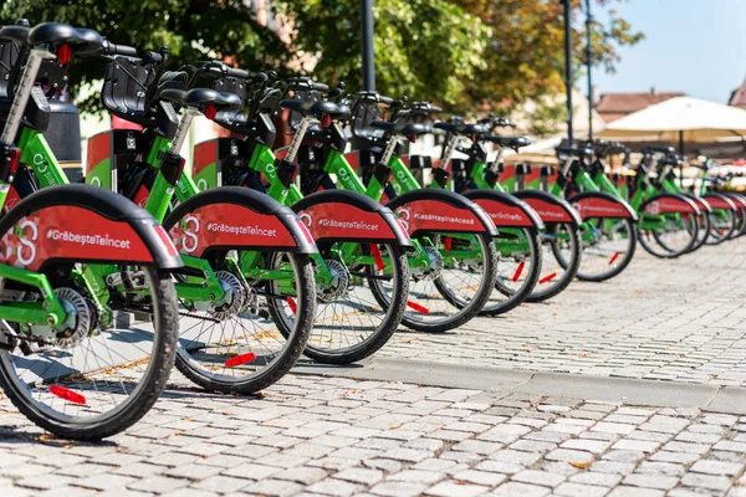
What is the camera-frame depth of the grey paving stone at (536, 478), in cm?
427.3
